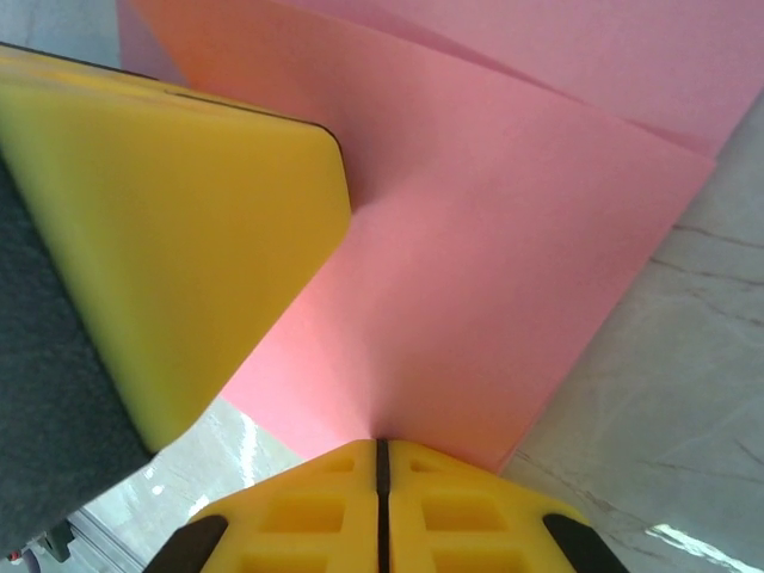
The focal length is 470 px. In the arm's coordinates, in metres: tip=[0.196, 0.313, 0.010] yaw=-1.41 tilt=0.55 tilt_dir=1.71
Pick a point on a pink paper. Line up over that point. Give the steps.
Pink paper: pixel (675, 66)
Where the gripper would land: (388, 458)
Error right in the image ≈ 0.034 m
Error up in the image ≈ 0.071 m
Image right, in the arm's axes = (cos(yaw), sin(yaw)) = (cos(-1.41), sin(-1.41)) = (0.160, -0.987)
Image up, in the arm's axes = (-sin(yaw), cos(yaw)) = (0.987, 0.160)
Move = error right × image right + error up × image up = 0.034 × (0.160, -0.987) + 0.071 × (0.987, 0.160) = (0.076, -0.022) m
New position = tip + move = (0.196, 0.313) + (0.076, -0.022) = (0.272, 0.291) m
Distance to move = √(0.076² + (-0.022)²) = 0.079 m
Lined up to begin with (within 0.02 m)? 0.079 ≥ 0.02, so no
